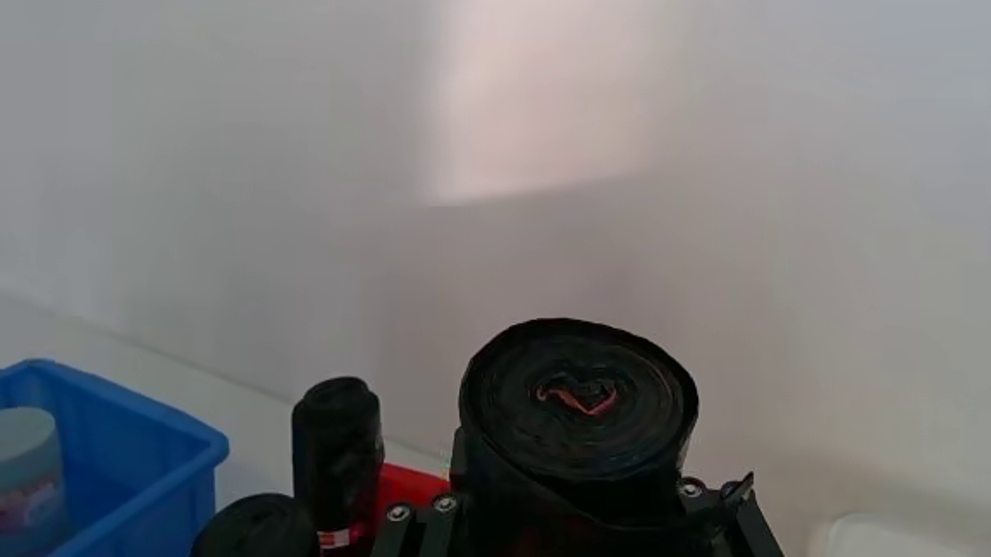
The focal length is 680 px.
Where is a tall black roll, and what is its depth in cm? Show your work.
Pixel: (578, 410)
Edge pixels: (466, 460), (686, 444)
Size in the image = sqrt((686 - 466)^2 + (460 - 444)^2) = 221 px
Physical size: about 4.1 cm
Distance from the camera = focal length * physical size / size in the image = 680 * 4.1 / 221 = 12.6 cm
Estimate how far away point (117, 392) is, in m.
0.43
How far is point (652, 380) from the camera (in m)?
0.14
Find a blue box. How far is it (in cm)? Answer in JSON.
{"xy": [143, 458], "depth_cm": 42.9}
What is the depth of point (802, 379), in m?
0.40
